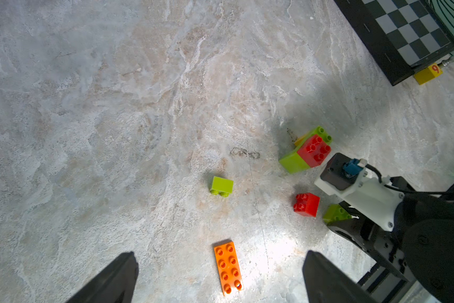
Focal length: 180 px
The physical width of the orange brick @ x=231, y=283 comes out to 32 millimeters.
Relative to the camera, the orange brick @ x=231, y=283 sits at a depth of 261 millimeters.
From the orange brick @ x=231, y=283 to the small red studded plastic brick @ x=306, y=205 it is 161 millimeters.
